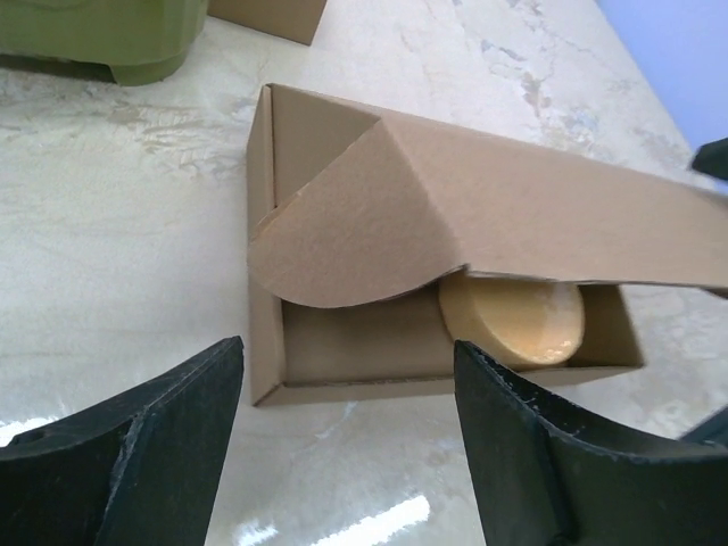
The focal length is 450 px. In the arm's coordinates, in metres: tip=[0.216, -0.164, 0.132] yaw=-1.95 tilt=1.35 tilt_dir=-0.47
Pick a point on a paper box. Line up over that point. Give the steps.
Paper box: pixel (291, 19)
Going straight down, the gripper lands at: (289, 399)
Offset right in the picture ≈ -0.023 m
Offset up in the picture ≈ 0.311 m
Picture right, in the arm's axes = (cos(yaw), sin(yaw)) = (cos(-1.95), sin(-1.95)) = (-0.370, -0.929)
Picture up, in the arm's axes = (-sin(yaw), cos(yaw)) = (0.929, -0.370)
Move = offset right × picture right + offset up × picture up = -0.023 × (-0.370, -0.929) + 0.311 × (0.929, -0.370) = (0.297, -0.094) m
New position = tip + move = (0.216, -0.164) + (0.297, -0.094) = (0.513, -0.258) m
Length of the move = √(0.297² + (-0.094)²) = 0.312 m
Already lined up (within 0.02 m)? 0.312 ≥ 0.02, so no
